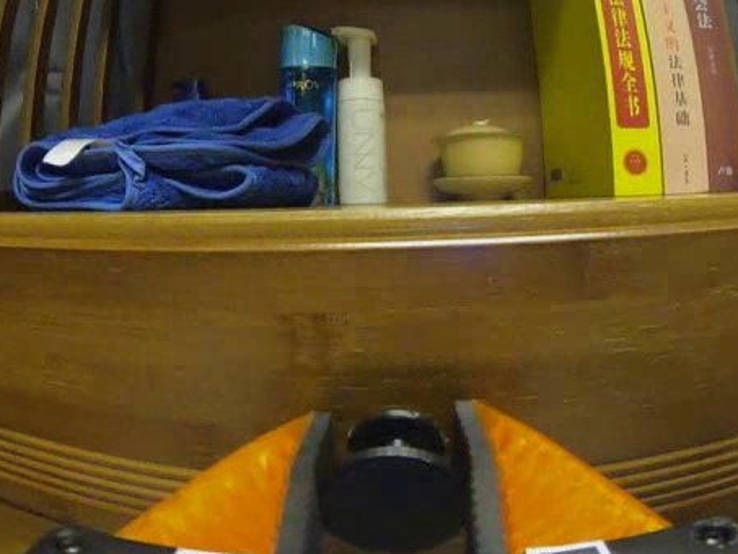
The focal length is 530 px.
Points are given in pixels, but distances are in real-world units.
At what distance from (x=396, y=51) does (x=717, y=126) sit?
0.337 m

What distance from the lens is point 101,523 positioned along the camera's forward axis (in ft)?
0.575

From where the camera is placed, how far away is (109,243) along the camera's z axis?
0.163m

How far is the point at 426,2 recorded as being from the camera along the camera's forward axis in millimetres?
502

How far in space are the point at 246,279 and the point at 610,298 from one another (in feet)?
0.361

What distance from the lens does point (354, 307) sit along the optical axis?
0.515 feet

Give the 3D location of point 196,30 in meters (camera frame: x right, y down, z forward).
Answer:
(-0.201, -0.312, 0.520)

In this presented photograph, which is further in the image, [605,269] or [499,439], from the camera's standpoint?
[605,269]

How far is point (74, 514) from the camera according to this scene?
17.6 centimetres

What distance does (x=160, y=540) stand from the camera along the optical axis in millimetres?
85

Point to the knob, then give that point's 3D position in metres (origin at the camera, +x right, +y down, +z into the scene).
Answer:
(393, 486), at (0.005, 0.059, 0.121)

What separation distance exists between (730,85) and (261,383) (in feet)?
1.350

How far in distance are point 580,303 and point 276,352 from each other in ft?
0.306

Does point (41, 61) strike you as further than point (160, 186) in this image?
Yes

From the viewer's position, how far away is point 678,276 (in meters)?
0.148

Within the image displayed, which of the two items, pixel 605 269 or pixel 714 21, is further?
pixel 714 21

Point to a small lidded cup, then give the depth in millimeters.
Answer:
(481, 155), 443 millimeters

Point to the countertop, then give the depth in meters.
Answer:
(404, 219), 0.160 meters

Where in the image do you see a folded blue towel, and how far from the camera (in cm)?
(168, 155), 26.5 cm

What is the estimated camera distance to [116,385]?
0.168 meters

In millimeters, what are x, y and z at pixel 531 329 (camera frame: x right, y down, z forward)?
(48, 19, 154)
